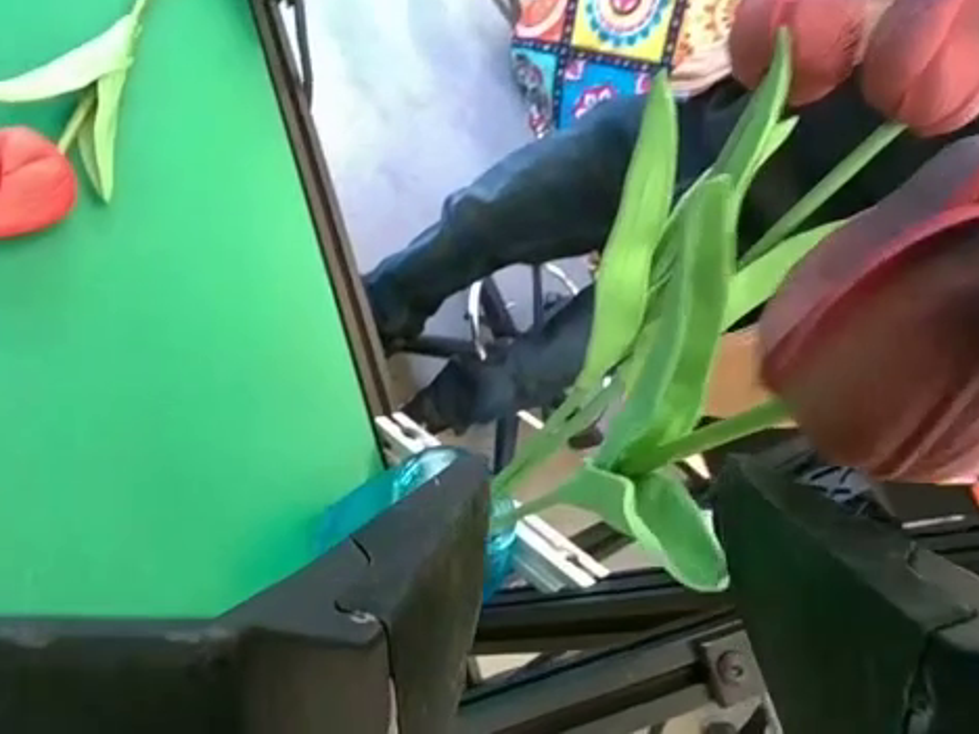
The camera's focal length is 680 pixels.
### Is the tool tip closer to the green leaf at (101, 55) or the red tulip at (11, 172)?
the red tulip

